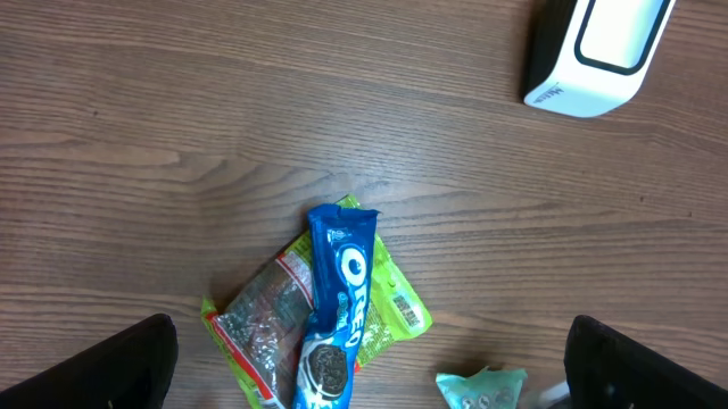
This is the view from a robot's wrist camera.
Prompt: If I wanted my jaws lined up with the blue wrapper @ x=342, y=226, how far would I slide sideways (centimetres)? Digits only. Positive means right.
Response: -1.8

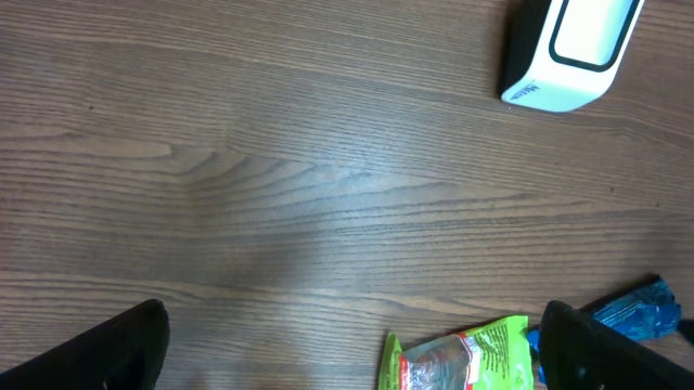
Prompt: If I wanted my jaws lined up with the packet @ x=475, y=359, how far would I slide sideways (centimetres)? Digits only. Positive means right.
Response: +12.7

